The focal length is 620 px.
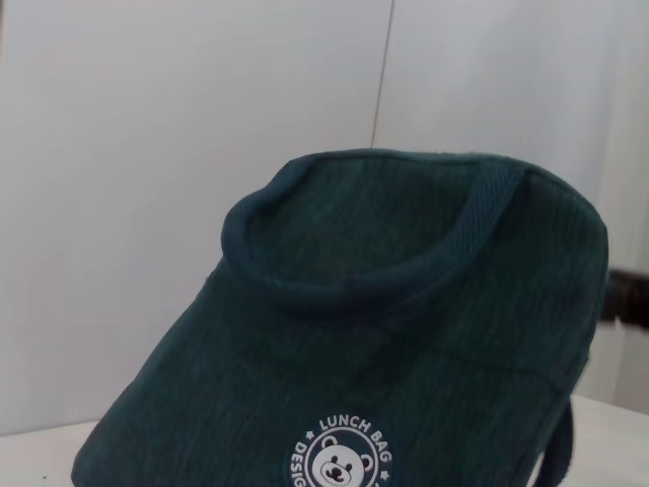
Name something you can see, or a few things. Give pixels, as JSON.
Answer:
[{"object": "logo", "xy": [341, 459]}, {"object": "bag", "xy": [406, 335]}]

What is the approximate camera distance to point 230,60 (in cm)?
50.2

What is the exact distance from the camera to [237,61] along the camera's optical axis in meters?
0.51

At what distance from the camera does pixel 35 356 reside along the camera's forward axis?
0.42m

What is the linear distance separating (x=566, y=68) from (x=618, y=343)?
724 millimetres

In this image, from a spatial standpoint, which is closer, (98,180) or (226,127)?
(98,180)

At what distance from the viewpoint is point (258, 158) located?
0.54m

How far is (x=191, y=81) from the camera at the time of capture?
18.82 inches

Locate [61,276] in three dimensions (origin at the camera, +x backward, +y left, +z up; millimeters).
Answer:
(-424, 174, -20)

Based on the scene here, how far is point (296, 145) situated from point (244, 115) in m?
0.07

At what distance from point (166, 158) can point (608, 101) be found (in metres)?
0.97

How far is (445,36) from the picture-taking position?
0.72 meters

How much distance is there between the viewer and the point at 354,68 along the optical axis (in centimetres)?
61.6

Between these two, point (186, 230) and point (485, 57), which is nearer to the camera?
point (186, 230)

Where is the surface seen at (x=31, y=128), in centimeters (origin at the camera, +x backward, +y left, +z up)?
(-39.5, 18.1, 7.5)

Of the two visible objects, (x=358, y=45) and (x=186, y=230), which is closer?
(x=186, y=230)

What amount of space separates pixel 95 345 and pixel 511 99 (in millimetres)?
660

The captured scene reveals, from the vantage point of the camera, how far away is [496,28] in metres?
0.81
